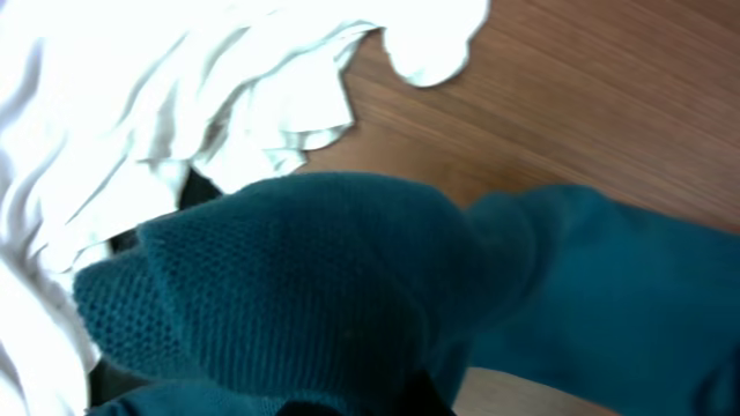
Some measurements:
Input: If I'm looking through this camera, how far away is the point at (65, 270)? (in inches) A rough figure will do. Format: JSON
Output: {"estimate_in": 10}
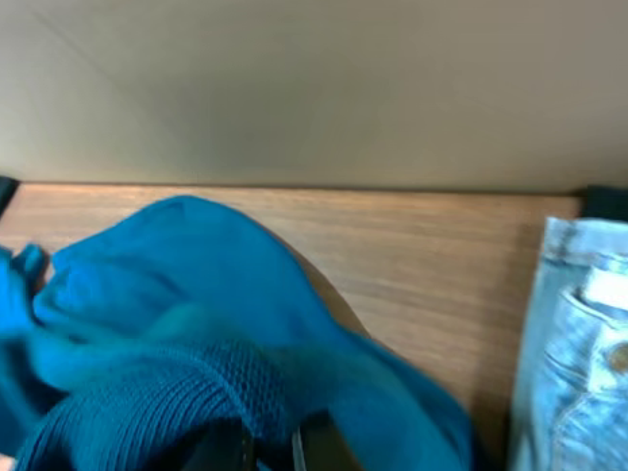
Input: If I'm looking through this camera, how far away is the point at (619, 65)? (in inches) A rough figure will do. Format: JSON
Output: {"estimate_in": 8}
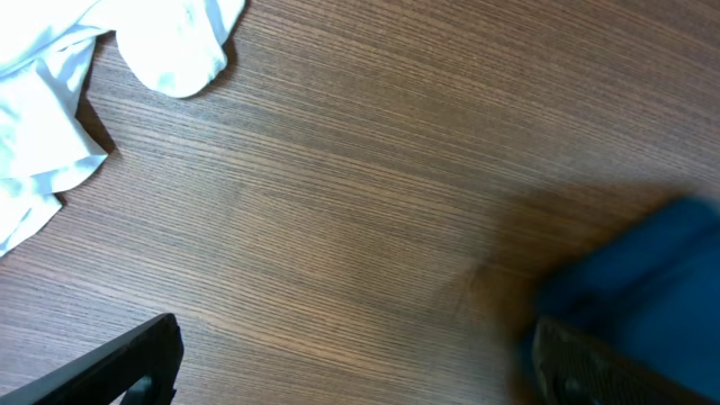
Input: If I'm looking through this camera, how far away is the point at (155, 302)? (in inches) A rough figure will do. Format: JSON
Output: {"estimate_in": 9}
